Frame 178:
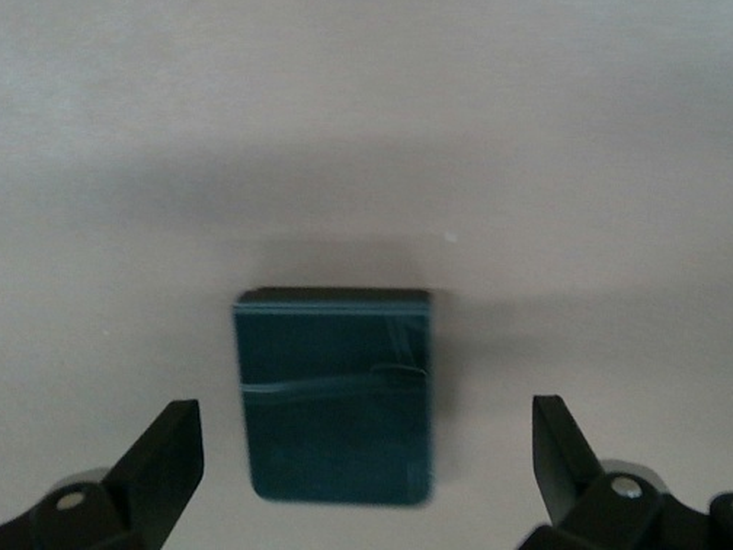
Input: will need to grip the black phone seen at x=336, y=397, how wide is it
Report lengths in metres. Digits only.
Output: 0.069
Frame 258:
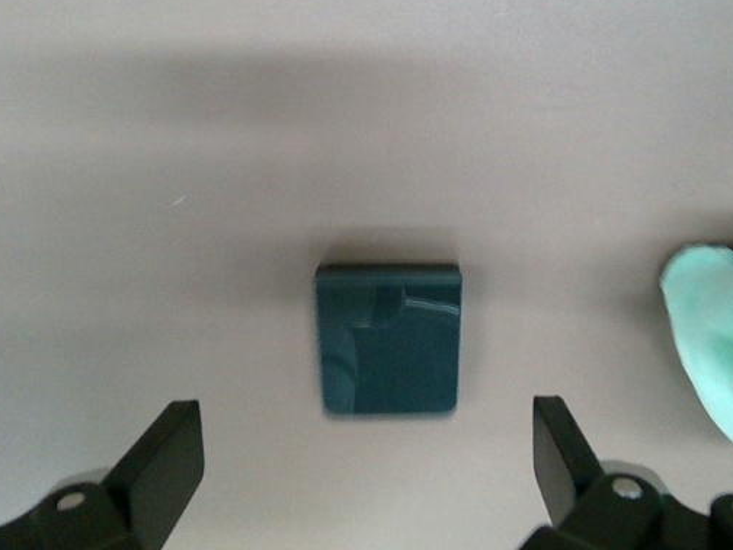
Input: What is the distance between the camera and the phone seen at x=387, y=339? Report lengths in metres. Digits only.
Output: 0.277
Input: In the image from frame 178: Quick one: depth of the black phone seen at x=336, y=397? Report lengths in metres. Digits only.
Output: 0.202
